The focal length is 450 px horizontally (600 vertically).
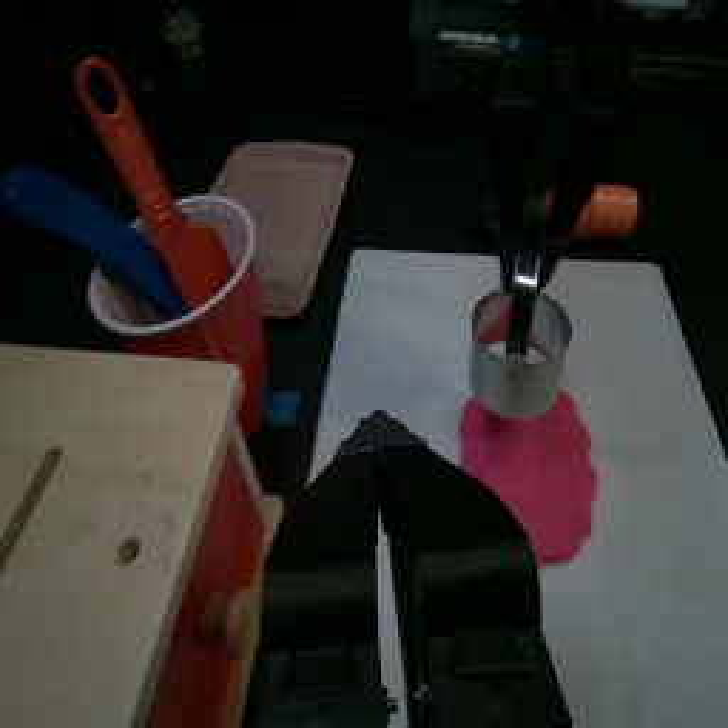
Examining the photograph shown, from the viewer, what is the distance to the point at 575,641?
0.245 m

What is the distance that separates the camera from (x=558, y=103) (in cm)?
54.2

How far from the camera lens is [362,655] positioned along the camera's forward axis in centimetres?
7.0

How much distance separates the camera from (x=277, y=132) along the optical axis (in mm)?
571

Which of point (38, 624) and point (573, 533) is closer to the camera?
point (38, 624)

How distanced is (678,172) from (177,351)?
0.509 metres

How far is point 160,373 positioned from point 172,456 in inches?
1.56

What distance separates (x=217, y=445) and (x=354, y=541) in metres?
0.132

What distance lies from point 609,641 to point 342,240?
33.2 centimetres

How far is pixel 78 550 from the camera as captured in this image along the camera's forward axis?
0.171 metres

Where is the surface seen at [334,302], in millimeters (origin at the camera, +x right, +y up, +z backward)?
(-29, 45, -400)

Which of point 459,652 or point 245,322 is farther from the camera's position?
point 245,322

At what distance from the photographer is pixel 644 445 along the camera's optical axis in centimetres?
30.5

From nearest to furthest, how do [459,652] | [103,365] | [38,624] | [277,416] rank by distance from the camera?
[459,652] → [38,624] → [103,365] → [277,416]

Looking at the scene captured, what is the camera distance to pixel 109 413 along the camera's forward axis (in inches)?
8.09

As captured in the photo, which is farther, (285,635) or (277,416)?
(277,416)

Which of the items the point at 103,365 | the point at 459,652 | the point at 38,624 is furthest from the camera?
the point at 103,365

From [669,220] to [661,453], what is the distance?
21.9cm

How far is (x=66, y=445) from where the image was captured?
0.197 m

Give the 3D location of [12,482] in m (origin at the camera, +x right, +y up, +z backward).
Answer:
(-0.152, -0.036, -0.188)

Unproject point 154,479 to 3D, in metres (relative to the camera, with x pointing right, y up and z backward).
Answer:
(-0.089, -0.034, -0.186)

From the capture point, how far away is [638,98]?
0.525m

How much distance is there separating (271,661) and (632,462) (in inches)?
11.85
